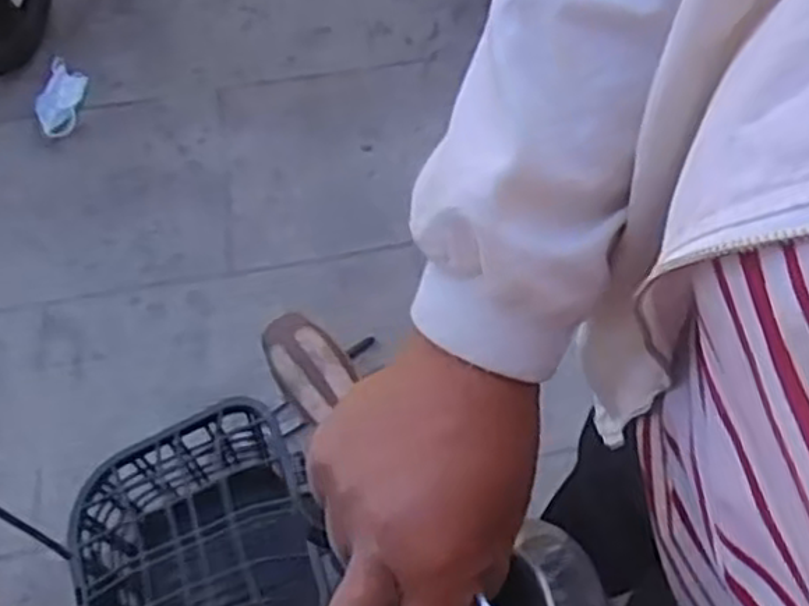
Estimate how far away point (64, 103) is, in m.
1.667
